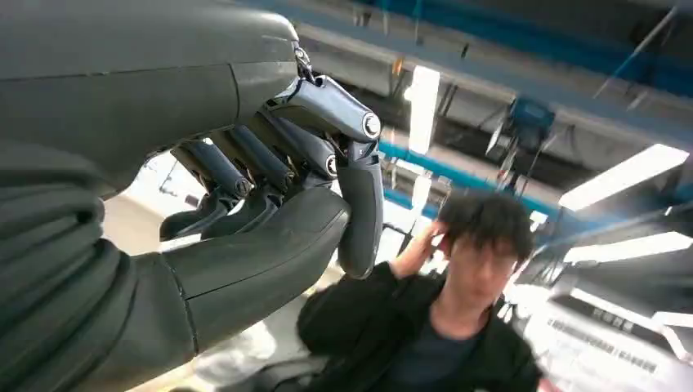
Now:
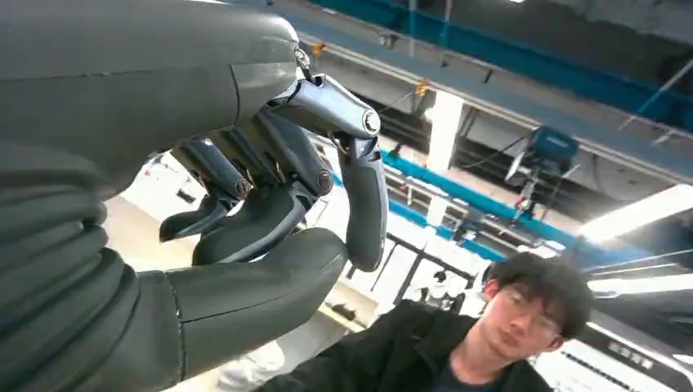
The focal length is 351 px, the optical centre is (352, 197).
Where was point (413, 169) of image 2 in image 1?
[395, 151]
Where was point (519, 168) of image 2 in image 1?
[498, 141]
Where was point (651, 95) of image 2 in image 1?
[625, 59]
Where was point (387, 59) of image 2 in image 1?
[362, 38]
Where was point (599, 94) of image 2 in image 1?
[573, 61]
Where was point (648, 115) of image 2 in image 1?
[624, 76]
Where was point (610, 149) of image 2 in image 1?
[585, 116]
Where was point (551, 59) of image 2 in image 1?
[524, 28]
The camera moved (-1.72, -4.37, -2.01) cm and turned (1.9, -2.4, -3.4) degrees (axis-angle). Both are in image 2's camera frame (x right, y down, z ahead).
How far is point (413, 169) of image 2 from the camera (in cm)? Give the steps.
In image 1: (395, 151)
Lens distortion: small
Without the rotation = (395, 151) rotated by (-1.9, 2.4, 3.4) degrees = (412, 166)
Parallax in y = 166 - 169 = -3 px, too small to triangulate
Depth by eye ≈ 429.3 cm
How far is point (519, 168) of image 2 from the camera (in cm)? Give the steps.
In image 1: (498, 141)
Lens distortion: small
Without the rotation = (498, 141) rotated by (-1.9, 2.4, 3.4) degrees = (518, 161)
Parallax in y = 161 - 168 = -7 px, too small to triangulate
Depth by eye ≈ 205.8 cm
